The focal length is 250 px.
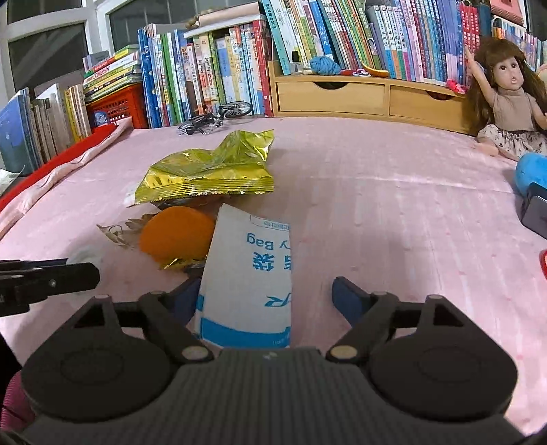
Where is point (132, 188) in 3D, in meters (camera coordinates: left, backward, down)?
(0.193, -0.318, -0.043)

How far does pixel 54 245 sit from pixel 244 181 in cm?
26.0

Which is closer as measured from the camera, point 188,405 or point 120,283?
point 188,405

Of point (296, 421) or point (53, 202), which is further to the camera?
point (53, 202)

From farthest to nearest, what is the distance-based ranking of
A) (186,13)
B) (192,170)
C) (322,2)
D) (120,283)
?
(186,13) → (322,2) → (192,170) → (120,283)

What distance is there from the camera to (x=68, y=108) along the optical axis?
0.521 metres

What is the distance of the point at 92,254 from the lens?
0.705 ft

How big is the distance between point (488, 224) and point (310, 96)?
0.433 m

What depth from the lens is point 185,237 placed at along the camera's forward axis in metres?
0.178

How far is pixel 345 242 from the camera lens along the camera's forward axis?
196 mm

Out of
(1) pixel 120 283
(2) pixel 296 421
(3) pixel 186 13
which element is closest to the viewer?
(2) pixel 296 421

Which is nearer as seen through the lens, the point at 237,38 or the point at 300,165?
the point at 300,165

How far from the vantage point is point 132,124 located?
1.997 feet

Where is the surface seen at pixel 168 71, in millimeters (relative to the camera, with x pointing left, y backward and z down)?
(268, -551, -386)

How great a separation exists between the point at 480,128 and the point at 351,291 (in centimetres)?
50.6

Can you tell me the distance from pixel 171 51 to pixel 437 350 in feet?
2.371

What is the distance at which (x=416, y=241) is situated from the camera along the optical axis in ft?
0.609

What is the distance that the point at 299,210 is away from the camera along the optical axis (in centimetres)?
23.6

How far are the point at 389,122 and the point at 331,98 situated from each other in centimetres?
13.3

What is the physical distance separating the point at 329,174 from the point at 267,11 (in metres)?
0.450

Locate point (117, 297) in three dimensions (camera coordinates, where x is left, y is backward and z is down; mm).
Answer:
(122, -170, 62)

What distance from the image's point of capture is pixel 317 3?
0.419m

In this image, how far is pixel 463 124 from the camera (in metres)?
0.414
